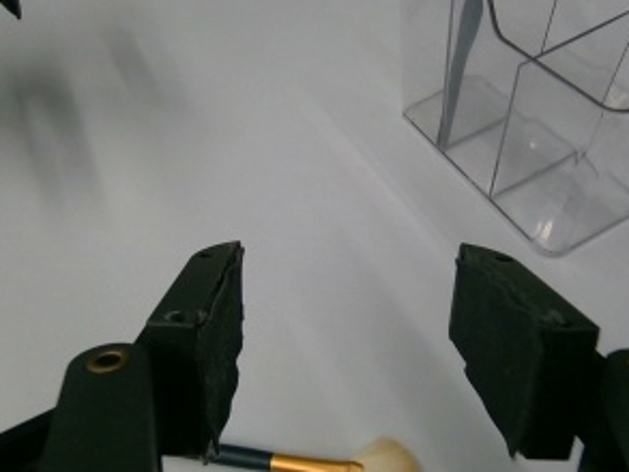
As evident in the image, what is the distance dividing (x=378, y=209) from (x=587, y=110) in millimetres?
110

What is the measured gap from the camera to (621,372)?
0.216 ft

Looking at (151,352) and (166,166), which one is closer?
(151,352)

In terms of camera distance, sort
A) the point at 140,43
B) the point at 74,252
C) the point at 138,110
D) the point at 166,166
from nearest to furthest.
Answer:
the point at 74,252, the point at 166,166, the point at 138,110, the point at 140,43

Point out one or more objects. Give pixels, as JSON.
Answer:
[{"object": "clear organiser", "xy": [557, 114]}]

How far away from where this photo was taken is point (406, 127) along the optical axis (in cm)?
27.7

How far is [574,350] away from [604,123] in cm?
11.2

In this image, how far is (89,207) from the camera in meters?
0.28

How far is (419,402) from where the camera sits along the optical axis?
18.8cm

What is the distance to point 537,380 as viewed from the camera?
0.07 metres

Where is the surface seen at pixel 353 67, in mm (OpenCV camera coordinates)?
(26, -114, 317)

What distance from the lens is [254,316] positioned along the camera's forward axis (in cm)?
22.2

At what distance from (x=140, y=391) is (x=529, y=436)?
0.06 metres

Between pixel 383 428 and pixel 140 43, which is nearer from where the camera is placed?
pixel 383 428

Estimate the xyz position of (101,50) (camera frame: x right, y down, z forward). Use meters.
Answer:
(-0.178, -0.156, 0.386)

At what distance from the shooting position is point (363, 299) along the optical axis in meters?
0.22

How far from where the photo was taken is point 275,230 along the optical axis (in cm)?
24.9

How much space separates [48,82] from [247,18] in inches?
6.69
